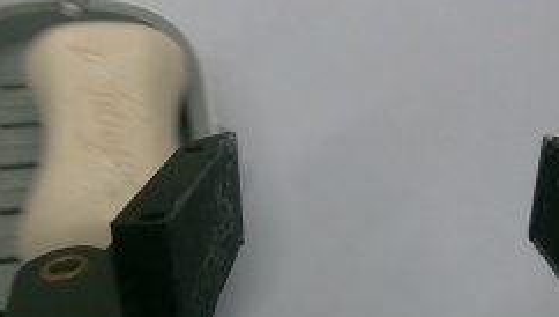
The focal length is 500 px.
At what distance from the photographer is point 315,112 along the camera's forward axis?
8.86 inches

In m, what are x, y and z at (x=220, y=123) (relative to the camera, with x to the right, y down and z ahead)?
(-0.025, -0.015, 0.225)

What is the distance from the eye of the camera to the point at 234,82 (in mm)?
235

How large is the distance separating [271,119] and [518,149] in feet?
0.360

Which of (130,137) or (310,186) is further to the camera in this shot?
(310,186)

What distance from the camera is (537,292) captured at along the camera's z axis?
0.598 ft

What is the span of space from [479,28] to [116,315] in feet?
0.738

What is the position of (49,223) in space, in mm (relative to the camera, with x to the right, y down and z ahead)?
(-68, 20, 161)

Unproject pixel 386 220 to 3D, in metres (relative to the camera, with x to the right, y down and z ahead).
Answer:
(0.044, 0.025, 0.200)

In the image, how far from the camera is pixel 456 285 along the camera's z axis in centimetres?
18.6

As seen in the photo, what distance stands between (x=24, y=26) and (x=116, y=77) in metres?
0.048

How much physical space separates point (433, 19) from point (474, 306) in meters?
0.140

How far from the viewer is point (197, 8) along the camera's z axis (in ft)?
0.837

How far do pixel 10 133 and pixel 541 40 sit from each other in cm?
23.1

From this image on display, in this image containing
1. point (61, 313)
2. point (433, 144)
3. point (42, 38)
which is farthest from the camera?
point (433, 144)

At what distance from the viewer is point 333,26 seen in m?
0.246

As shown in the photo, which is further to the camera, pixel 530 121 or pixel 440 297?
pixel 530 121

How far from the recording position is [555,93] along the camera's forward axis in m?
0.219

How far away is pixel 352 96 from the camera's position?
0.228 meters

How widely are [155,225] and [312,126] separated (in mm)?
150

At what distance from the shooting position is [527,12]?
0.790 feet

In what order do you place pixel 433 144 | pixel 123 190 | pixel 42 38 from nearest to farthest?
pixel 123 190
pixel 42 38
pixel 433 144

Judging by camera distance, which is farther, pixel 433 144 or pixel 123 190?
pixel 433 144
